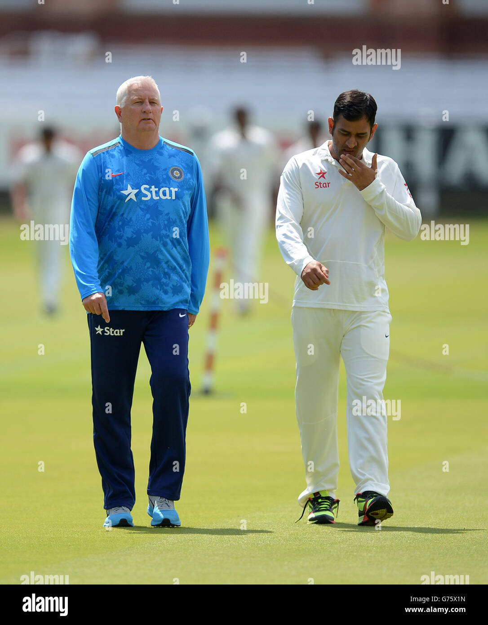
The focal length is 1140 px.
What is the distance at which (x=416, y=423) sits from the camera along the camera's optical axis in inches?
412

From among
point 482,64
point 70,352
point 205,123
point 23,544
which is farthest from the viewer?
point 482,64

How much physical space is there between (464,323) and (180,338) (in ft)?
38.0

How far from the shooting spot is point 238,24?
50.5 m

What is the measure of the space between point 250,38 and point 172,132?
67.0ft

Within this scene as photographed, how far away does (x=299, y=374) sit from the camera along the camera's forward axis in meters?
6.50

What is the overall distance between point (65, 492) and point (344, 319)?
2304mm

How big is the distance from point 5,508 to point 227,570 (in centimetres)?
225

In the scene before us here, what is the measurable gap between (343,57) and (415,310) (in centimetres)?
3070

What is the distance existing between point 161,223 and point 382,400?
5.07 ft

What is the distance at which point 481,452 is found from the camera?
8.91 metres

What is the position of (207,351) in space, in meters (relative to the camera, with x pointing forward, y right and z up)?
(12.22, -0.39, -0.41)

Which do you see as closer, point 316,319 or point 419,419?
point 316,319

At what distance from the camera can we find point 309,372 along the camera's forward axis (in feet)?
21.1

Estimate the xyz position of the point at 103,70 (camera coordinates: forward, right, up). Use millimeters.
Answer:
(43000, -5274, 9088)

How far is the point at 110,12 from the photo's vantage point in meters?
50.2

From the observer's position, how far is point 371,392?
246 inches

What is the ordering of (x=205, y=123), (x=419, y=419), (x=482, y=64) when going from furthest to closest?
(x=482, y=64)
(x=205, y=123)
(x=419, y=419)

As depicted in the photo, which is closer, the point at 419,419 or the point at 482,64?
the point at 419,419

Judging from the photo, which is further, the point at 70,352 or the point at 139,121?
the point at 70,352

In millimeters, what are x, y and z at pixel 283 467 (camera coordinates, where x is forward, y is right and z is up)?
(8438, 290, -1141)

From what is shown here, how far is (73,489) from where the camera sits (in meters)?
7.53

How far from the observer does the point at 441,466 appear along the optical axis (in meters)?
8.34
